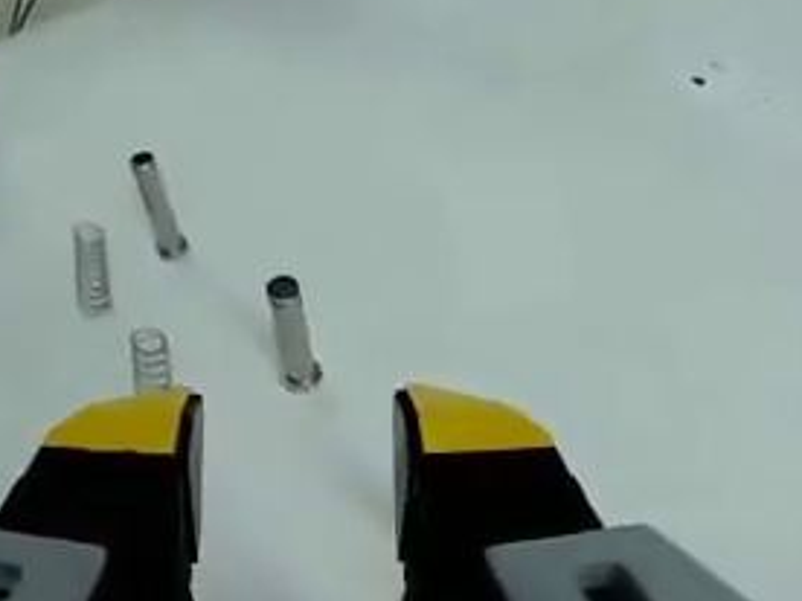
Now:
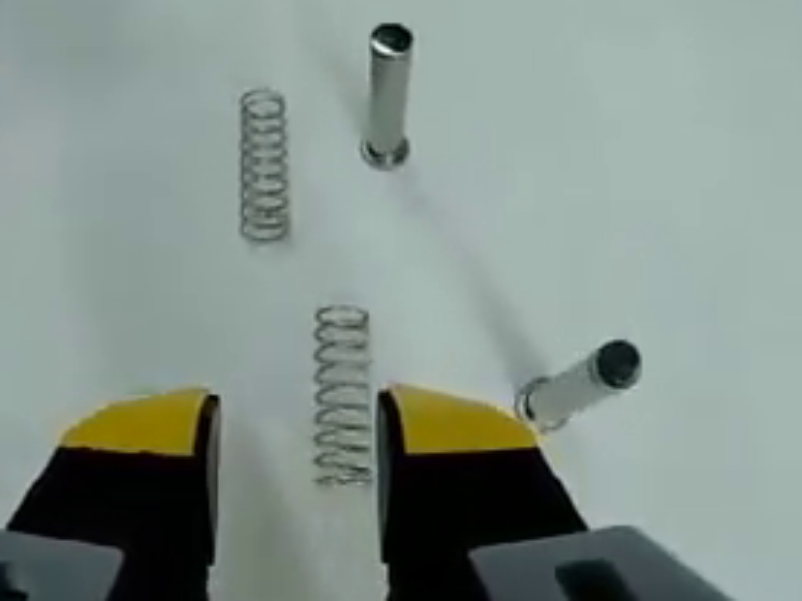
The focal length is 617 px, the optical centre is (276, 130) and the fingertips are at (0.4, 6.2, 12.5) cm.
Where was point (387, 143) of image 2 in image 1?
[171, 241]
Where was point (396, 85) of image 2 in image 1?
[158, 193]
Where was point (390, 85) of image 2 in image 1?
[154, 194]
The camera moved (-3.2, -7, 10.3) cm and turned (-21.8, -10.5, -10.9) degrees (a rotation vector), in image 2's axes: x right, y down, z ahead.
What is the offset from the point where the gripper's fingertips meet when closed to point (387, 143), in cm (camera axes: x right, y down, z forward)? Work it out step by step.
Same point in image 1: (171, 241)
Lens distortion: small
Corrected for the turn = (171, 241) rotated by (21.8, 10.5, 10.9) degrees = (289, -7)
Parallax in y = -7 − 143 = -150 px
Pixels from centre = -7 − 130 = -137 px
Depth = (focal length × move down − pixels from centre × move ahead) / parallax = (617 × (-7) − (-137) × 10.3) / (-150) = (-4319 − (-1411.1)) / (-150) = -2907.9 / (-150) = 19.4 cm
Right of the camera = (x − centre x) × depth / focal length = (387 − 276) × 19.4 / 617 = 3.5 cm
Down from the camera = (y − centre y) × depth / focal length = (143 − 130) × 19.4 / 617 = 0.4 cm
Offset = (right, down, depth) − fingertips = (3.5, 0.4, 19.4) − (0.4, 6.2, 12.5) = (3.1, -5.8, 6.9) cm
Would the fingertips close on that exact spot? no
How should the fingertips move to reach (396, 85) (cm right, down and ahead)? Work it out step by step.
Same point in image 1: (158, 193)
Lens distortion: small
Corrected for the turn = (158, 193) rotated by (21.8, 10.5, 10.9) degrees = (284, -58)
Parallax in y = -58 − 85 = -143 px
Pixels from centre = -58 − 130 = -188 px
Depth = (focal length × move down − pixels from centre × move ahead) / parallax = (617 × (-7) − (-188) × 10.3) / (-143) = (-4319 − (-1936.4)) / (-143) = -2382.6 / (-143) = 16.7 cm
Right of the camera = (x − centre x) × depth / focal length = (396 − 276) × 16.7 / 617 = 3.2 cm
Down from the camera = (y − centre y) × depth / focal length = (85 − 130) × 16.7 / 617 = -1.2 cm
Offset = (right, down, depth) − fingertips = (3.2, -1.2, 16.7) − (0.4, 6.2, 12.5) = (2.8, -7.4, 4.2) cm
Would the fingertips close on that exact spot? no
